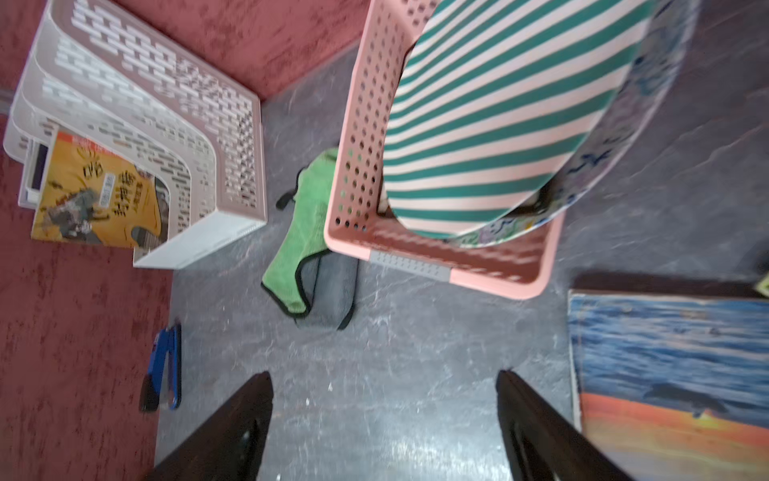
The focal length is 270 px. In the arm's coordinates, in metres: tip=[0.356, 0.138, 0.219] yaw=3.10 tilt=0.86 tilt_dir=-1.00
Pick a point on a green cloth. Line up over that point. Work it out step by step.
Green cloth: pixel (311, 186)
Going straight down, the gripper lands at: (497, 330)
Gap right in the image ≈ -0.225 m
Gap up in the image ≈ 0.171 m
Image right, in the arm's axes = (cos(yaw), sin(yaw)) = (cos(3.10), sin(3.10)) = (-0.999, 0.042)
Image up, in the arm's axes = (-sin(yaw), cos(yaw)) = (-0.042, -0.999)
Move = gap right × image right + gap up × image up = -0.225 × (-0.999, 0.042) + 0.171 × (-0.042, -0.999) = (0.218, -0.180) m
Goal = tip + move = (0.356, 0.138) + (0.218, -0.180) = (0.574, -0.042) m
Distance to move = √(0.218² + (-0.180)²) = 0.283 m
Lined up already (within 0.02 m)? 0.283 ≥ 0.02, so no
